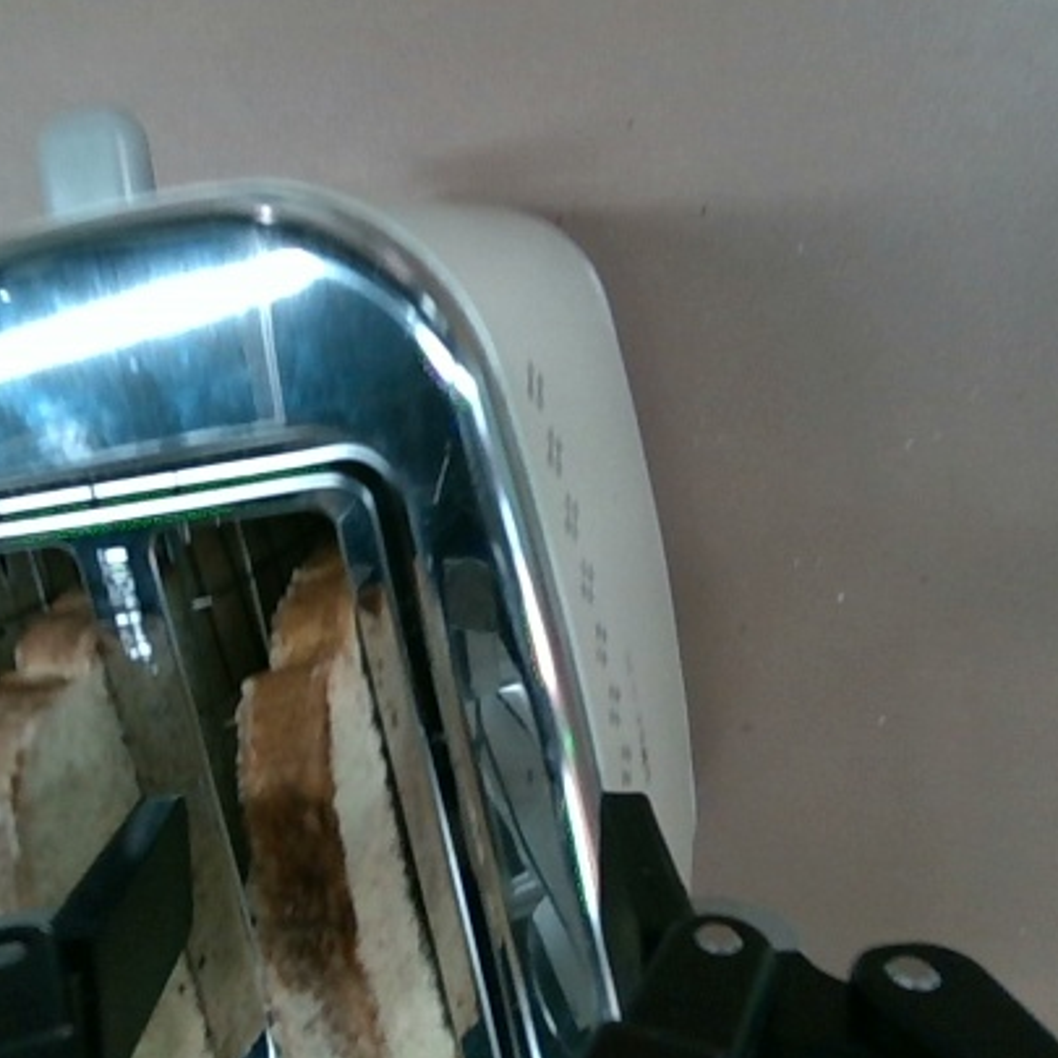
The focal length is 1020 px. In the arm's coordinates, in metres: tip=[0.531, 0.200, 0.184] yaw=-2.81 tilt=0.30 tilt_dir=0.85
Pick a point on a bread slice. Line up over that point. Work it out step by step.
Bread slice: pixel (353, 988)
Spot straight below the gripper: (394, 840)
Error right in the picture ≈ 0.000 m
Error up in the picture ≈ -0.012 m
Picture right, in the arm's axes = (cos(yaw), sin(yaw)) = (cos(-2.81), sin(-2.81)) = (-0.946, -0.326)
Picture up, in the arm's axes = (-sin(yaw), cos(yaw)) = (0.326, -0.946)
Move = error right × picture right + error up × picture up = 0.000 × (-0.946, -0.326) + (-0.012) × (0.326, -0.946) = (-0.004, 0.011) m
Target = tip + move = (0.531, 0.200) + (-0.004, 0.011) = (0.527, 0.211) m
Distance to move = √((-0.004)² + 0.011²) = 0.012 m
Lined up to begin with (within 0.02 m)? 0.012 < 0.02, so yes
